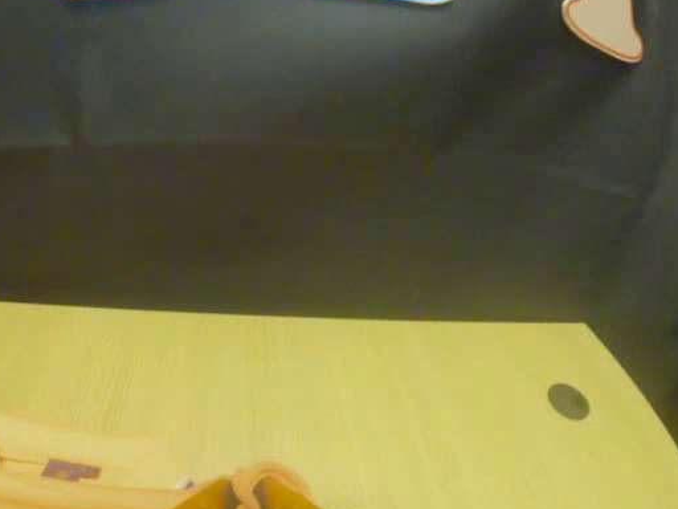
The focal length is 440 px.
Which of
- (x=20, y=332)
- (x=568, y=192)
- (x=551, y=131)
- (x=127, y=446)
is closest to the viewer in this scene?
(x=127, y=446)

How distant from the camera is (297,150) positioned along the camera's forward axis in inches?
14.38

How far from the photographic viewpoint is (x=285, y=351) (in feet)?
1.215

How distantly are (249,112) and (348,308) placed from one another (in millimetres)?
244

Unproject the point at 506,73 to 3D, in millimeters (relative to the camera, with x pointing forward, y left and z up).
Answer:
(365, -177, 205)

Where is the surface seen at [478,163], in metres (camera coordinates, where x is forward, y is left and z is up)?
(0.403, -0.144, 0.104)

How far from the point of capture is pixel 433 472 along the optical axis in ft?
0.909

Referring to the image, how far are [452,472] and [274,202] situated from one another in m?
0.301

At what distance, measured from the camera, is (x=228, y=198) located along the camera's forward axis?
0.371 meters

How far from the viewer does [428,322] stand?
45.9cm

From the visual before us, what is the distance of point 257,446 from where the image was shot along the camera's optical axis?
270mm

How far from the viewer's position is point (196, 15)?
0.966ft

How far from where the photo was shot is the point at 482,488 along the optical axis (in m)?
0.268

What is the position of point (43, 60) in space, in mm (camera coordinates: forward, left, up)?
(274, 246, 213)

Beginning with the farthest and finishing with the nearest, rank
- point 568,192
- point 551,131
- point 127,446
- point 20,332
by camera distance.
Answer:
1. point 568,192
2. point 551,131
3. point 20,332
4. point 127,446

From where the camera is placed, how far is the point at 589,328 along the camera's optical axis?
0.529m

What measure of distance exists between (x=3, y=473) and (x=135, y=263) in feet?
0.859

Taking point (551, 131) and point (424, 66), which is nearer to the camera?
point (424, 66)

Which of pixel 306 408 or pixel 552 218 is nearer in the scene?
pixel 306 408

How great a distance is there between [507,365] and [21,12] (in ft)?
2.045

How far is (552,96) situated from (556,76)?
0.027 meters

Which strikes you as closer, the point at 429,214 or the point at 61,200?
the point at 61,200

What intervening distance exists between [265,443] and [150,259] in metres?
0.226
